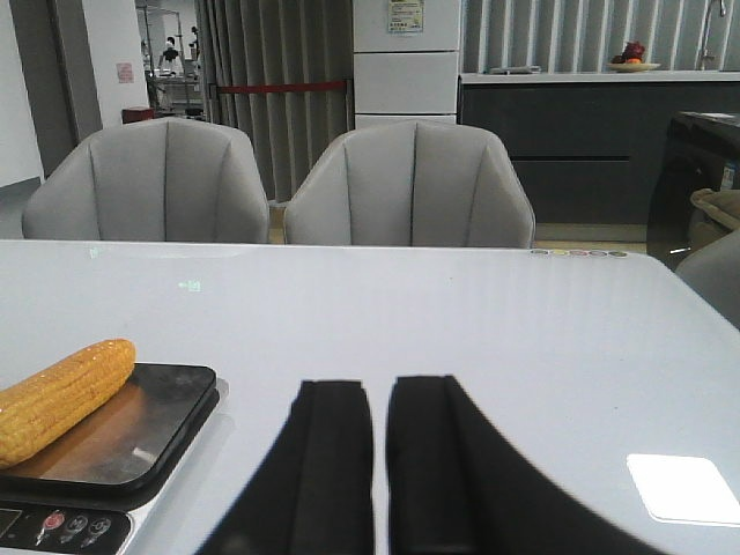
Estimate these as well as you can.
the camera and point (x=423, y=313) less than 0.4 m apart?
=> no
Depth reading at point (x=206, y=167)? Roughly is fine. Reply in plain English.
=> About 1.19 m.
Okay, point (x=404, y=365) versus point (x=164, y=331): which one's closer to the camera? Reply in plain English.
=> It looks like point (x=404, y=365) is nearer.
